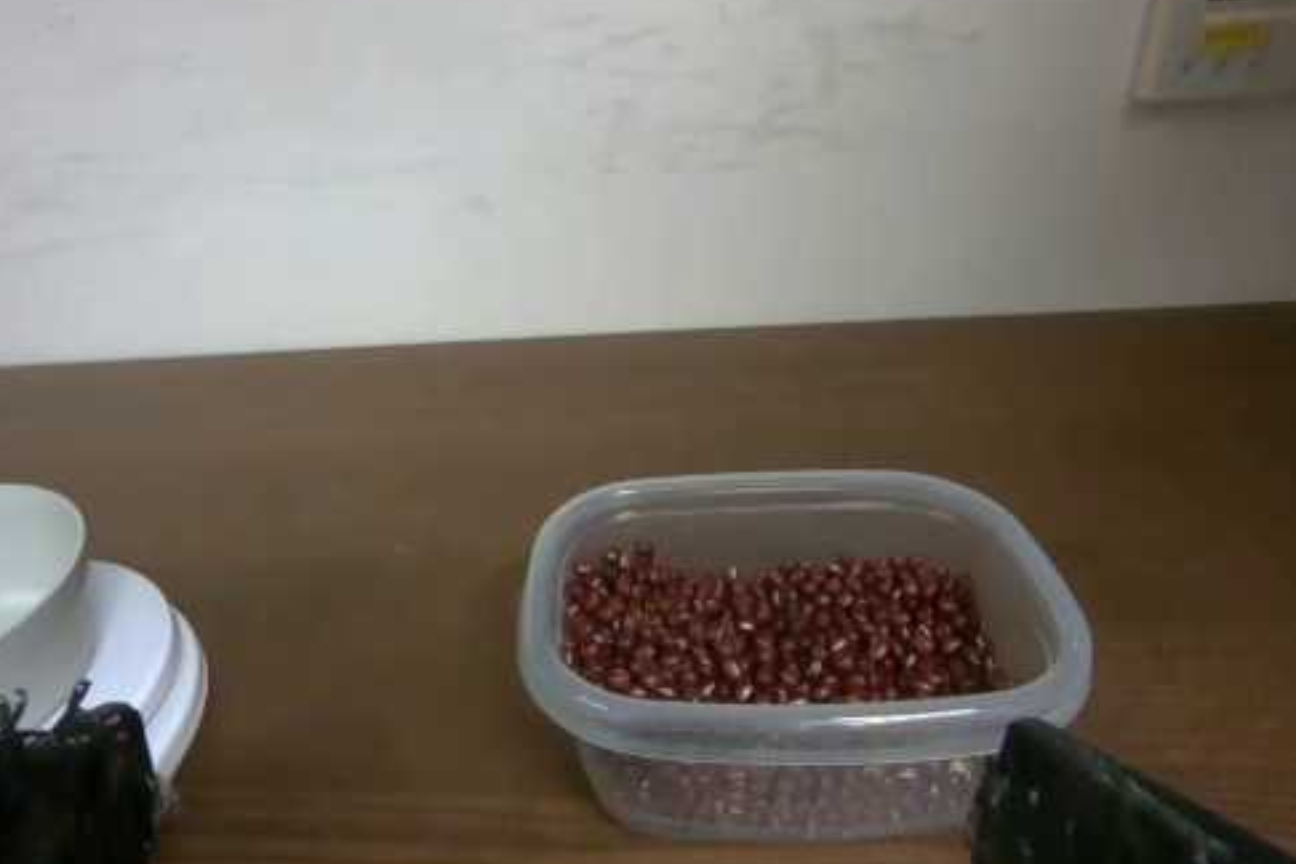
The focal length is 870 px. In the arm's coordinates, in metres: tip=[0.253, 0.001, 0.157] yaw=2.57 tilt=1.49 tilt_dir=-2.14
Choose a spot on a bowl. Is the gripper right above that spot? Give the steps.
Bowl: pixel (726, 772)
Where the gripper would land: below the image
Error right in the image ≈ 0.031 m
Error up in the image ≈ 0.100 m
Image right, in the arm's axes = (cos(yaw), sin(yaw)) = (cos(2.57), sin(2.57)) = (-0.841, 0.541)
Image up, in the arm's axes = (-sin(yaw), cos(yaw)) = (-0.541, -0.841)
Move = error right × image right + error up × image up = 0.031 × (-0.841, 0.541) + 0.100 × (-0.541, -0.841) = (-0.080, -0.067) m
Target = tip + move = (0.253, 0.001) + (-0.080, -0.067) = (0.173, -0.066) m
Length of the move = √((-0.080)² + (-0.067)²) = 0.104 m
Lined up (within 0.02 m)? 0.104 ≥ 0.02, so no
